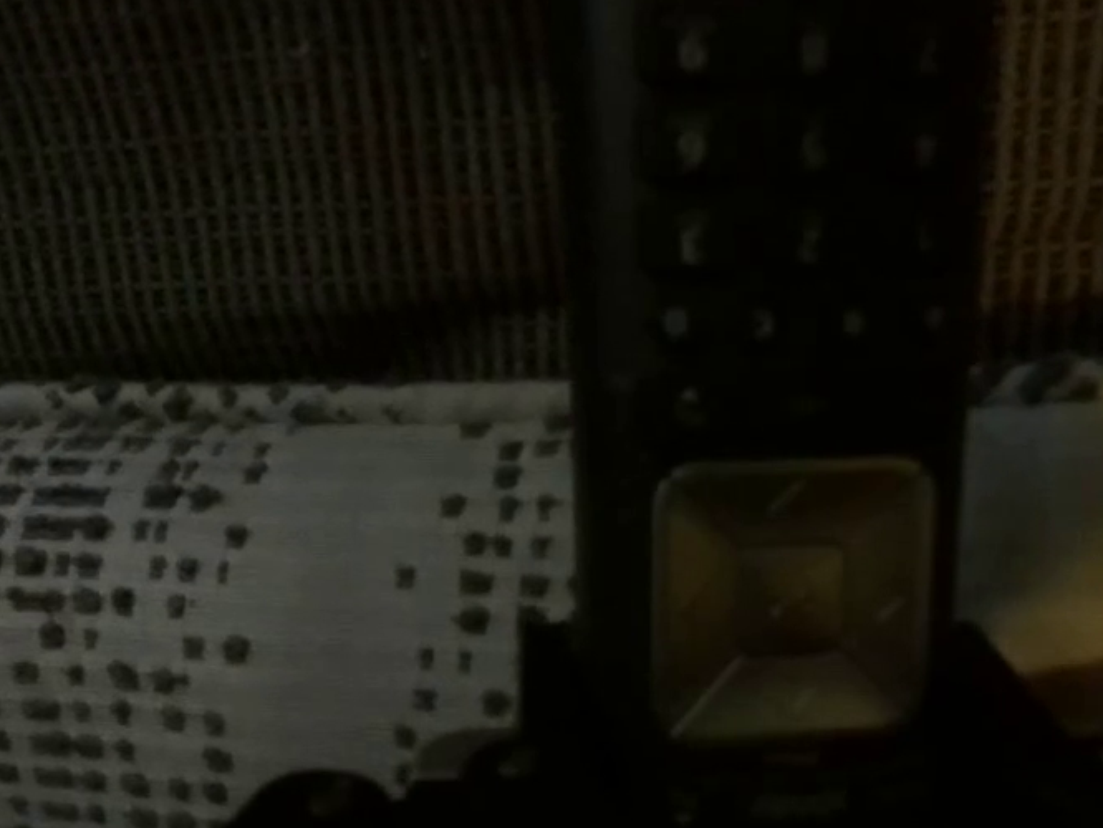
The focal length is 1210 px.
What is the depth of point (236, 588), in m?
0.21
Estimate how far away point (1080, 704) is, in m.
0.17
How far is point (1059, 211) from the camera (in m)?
0.21
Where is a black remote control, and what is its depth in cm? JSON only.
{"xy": [770, 65], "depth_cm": 12.4}
